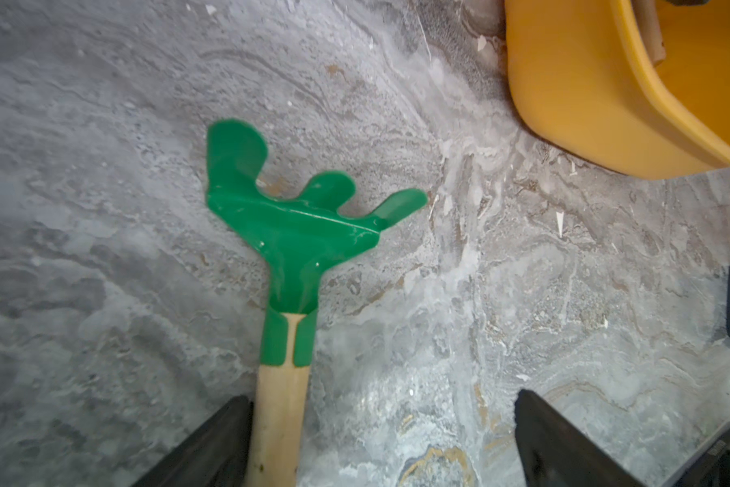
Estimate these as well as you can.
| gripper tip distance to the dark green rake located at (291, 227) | 6.5 cm |
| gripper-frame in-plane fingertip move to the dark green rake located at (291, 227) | left: 3.2 cm and up: 5.1 cm |
